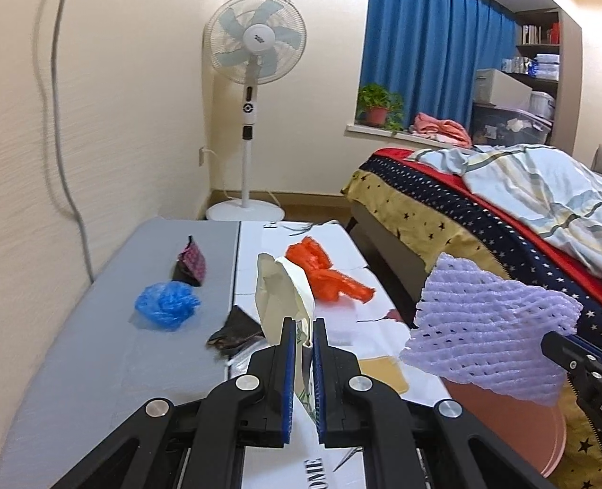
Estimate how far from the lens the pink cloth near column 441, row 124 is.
165.8 cm, roughly.
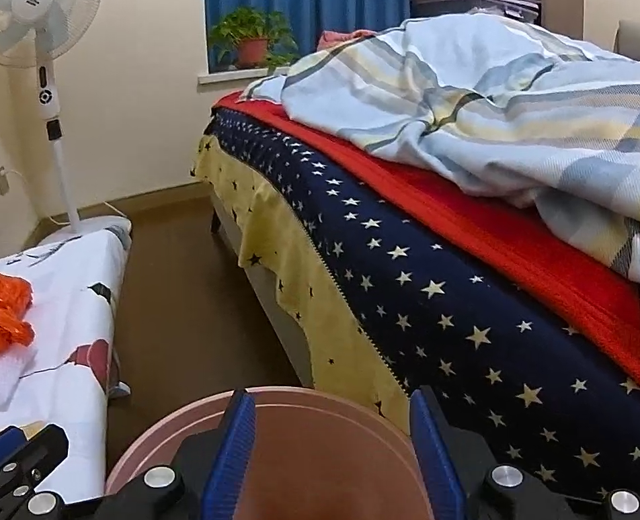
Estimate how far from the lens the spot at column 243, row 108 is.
76.4 cm, roughly.
